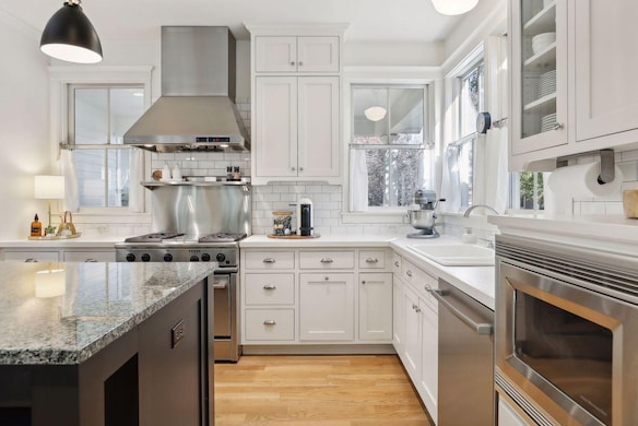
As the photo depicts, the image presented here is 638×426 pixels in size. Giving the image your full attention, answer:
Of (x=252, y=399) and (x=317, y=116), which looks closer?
(x=252, y=399)

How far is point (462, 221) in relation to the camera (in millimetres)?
3083

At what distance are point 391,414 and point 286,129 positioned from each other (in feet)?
7.69

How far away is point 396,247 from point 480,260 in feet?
3.28

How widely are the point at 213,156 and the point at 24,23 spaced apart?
2.01 m

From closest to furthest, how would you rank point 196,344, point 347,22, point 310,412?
point 196,344 < point 310,412 < point 347,22

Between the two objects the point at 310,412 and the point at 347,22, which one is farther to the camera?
the point at 347,22

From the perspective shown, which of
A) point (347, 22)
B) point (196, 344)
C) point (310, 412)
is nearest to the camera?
point (196, 344)

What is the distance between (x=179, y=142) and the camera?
9.93 ft

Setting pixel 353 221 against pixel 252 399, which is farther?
pixel 353 221

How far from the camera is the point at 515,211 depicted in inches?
93.2

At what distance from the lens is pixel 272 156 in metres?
3.25

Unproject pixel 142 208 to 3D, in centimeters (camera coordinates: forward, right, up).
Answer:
(361, -178, 5)

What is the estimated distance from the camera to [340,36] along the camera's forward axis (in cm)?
322

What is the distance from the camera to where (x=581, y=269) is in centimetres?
80

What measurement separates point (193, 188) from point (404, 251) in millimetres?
2131

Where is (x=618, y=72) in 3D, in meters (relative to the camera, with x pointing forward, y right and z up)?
(1.03, 0.85, 0.40)

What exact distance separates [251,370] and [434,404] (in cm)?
143

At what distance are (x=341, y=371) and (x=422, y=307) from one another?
3.17 ft

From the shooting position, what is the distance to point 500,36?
2503 mm

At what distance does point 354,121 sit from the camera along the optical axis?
366cm

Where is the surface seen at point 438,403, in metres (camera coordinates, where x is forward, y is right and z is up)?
(1.83, 0.60, -0.95)

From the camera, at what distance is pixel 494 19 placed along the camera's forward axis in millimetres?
2475
